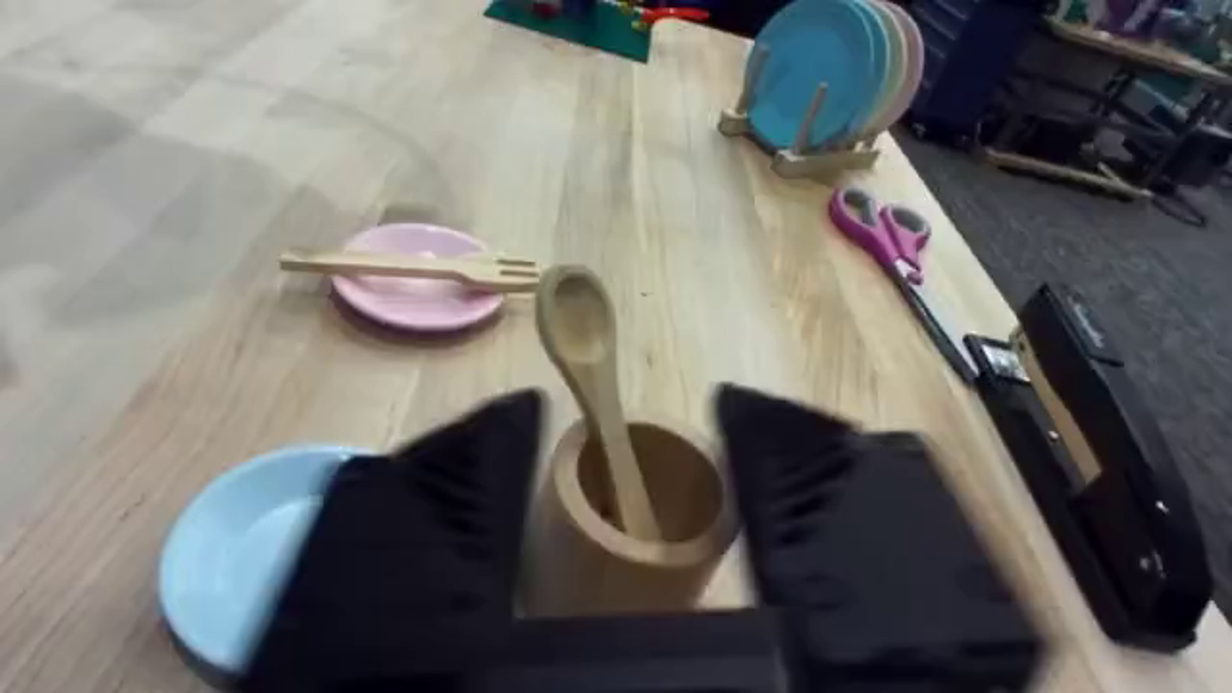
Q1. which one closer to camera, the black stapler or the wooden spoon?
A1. wooden spoon

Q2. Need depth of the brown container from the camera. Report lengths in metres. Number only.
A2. 0.190

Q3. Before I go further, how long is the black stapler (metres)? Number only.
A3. 0.165

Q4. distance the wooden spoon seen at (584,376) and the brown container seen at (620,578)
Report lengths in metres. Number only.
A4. 0.060

